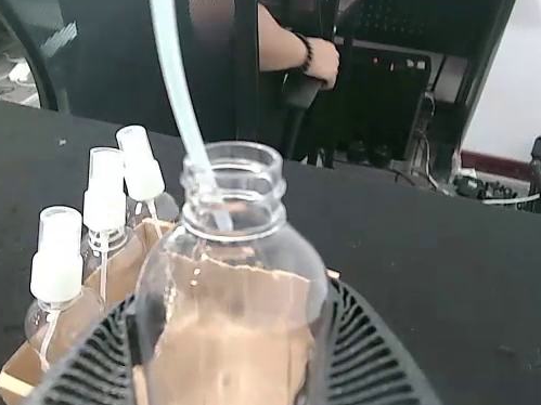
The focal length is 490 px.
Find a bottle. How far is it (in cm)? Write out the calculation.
Pixel: (233, 308)
Endpoints: (137, 307), (331, 307)
Span in the image = 331 - 137 = 194 px
Real span: about 4.4 cm
Depth = focal length * real span / span in the image = 490 * 4.4 / 194 = 11.1 cm
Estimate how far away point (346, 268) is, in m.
0.388
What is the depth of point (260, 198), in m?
0.102
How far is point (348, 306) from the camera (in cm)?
11.1
